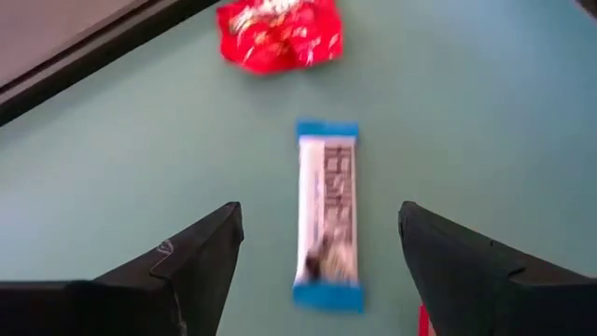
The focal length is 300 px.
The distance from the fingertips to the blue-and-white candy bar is 0.055 m.
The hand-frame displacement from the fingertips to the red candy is 0.022 m to the left, 0.068 m up and 0.102 m forward.
